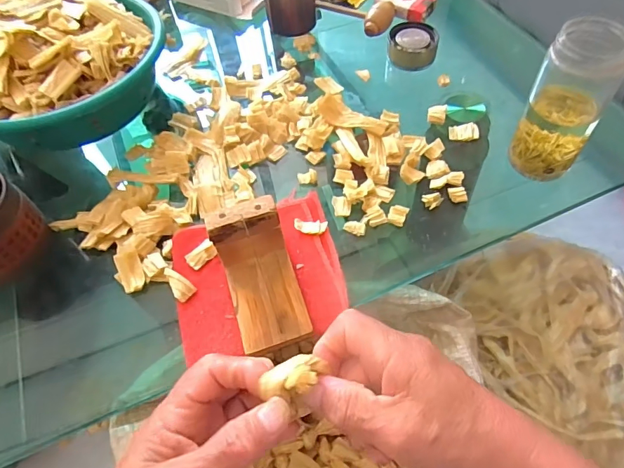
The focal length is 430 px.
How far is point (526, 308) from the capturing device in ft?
2.319

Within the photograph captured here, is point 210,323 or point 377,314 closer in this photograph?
point 210,323

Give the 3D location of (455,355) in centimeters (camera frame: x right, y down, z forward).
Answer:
(14.1, 11.9, 41.5)

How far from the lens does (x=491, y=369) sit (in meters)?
0.644

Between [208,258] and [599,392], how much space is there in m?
0.598

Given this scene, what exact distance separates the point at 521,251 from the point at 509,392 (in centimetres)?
26.6

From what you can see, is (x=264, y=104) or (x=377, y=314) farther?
(x=264, y=104)

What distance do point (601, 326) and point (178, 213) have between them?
0.670 meters

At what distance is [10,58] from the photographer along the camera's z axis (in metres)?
0.502

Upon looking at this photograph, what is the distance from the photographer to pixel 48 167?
2.724ft

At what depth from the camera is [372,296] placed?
0.422m

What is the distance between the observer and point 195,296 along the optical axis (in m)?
0.413

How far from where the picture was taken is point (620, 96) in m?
0.798

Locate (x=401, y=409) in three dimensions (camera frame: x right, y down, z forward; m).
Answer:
(0.049, 0.095, 0.232)

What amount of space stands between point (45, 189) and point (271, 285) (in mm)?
637

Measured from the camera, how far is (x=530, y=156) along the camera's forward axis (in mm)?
440

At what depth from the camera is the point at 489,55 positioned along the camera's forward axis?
110.0cm

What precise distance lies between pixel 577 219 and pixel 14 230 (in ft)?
3.297

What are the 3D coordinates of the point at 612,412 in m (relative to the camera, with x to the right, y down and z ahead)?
(0.434, 0.257, 0.599)

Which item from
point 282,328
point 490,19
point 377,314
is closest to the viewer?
point 282,328

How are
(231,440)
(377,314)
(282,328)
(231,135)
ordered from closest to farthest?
(231,440) < (282,328) < (377,314) < (231,135)

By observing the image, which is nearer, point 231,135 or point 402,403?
point 402,403
